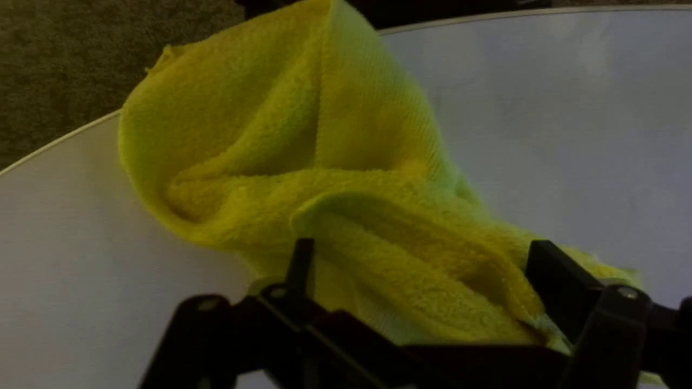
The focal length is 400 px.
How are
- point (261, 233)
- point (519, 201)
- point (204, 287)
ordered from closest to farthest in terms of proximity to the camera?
point (261, 233) → point (519, 201) → point (204, 287)

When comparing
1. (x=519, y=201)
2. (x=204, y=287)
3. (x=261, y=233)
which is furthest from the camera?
(x=204, y=287)

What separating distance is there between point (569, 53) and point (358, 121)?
0.10 meters

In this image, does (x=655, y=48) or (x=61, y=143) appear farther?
(x=61, y=143)

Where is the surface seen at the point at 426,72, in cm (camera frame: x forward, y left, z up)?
(18.9, -3.8, 5.9)

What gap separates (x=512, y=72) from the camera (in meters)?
0.19

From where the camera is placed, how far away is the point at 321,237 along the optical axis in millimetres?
174

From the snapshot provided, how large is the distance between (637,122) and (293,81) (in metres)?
0.16

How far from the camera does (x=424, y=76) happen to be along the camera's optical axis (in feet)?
0.62

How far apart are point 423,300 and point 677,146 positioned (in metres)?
0.14

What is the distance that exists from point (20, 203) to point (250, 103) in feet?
0.48

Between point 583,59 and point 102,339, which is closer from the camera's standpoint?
point 583,59

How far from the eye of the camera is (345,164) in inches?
7.39

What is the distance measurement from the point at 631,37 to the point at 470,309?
142 millimetres

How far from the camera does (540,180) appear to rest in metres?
0.20

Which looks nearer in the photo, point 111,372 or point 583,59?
point 583,59

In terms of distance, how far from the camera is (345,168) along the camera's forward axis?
7.40 inches

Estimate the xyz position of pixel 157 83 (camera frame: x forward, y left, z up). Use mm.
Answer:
(193, 93, 55)

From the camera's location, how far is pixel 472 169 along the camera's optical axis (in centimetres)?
19.7

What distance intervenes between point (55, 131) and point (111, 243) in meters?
0.92

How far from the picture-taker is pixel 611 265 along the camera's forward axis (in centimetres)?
20.0

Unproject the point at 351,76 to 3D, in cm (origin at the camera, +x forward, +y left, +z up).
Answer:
(17.7, -0.2, 5.4)

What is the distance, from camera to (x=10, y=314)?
239 millimetres
